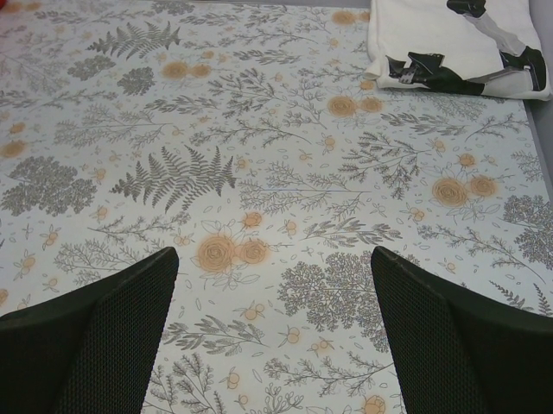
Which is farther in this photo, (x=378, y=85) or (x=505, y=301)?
(x=378, y=85)

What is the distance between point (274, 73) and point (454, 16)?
285mm

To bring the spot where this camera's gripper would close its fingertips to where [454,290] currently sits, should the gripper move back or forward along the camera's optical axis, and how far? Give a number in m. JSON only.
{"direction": "back", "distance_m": 0.055}

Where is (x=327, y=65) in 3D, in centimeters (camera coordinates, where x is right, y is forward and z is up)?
(7.7, 50.8, 22.0)

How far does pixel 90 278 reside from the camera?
366mm

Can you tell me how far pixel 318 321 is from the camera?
335mm

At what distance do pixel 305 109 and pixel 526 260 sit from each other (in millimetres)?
317

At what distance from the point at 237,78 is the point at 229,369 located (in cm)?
39.5

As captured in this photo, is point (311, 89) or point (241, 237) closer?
point (241, 237)

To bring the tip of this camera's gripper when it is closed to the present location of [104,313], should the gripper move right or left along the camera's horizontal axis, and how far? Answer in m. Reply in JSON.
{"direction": "left", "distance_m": 0.043}

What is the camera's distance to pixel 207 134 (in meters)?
0.456

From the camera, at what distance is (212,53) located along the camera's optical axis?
535 millimetres

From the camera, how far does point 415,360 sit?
0.103 meters

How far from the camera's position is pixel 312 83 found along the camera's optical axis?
19.36 inches

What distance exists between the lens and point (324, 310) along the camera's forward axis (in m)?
0.340

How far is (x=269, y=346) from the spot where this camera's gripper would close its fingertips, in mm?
209

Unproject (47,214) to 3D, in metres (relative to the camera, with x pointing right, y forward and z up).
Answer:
(-0.277, 0.407, -0.004)

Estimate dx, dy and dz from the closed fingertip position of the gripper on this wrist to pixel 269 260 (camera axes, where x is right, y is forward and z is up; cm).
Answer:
(-0.7, 21.8, -3.4)

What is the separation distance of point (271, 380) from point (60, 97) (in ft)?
1.626

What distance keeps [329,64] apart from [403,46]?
107 mm

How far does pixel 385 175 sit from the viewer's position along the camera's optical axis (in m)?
0.411

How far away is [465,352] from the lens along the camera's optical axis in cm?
7.5

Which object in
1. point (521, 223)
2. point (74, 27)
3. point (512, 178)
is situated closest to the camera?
point (521, 223)

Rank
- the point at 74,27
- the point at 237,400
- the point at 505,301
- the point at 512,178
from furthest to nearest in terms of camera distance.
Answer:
the point at 74,27 > the point at 512,178 > the point at 505,301 > the point at 237,400

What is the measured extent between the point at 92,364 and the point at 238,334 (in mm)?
265

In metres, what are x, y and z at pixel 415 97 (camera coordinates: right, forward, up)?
(0.192, 0.469, 0.157)
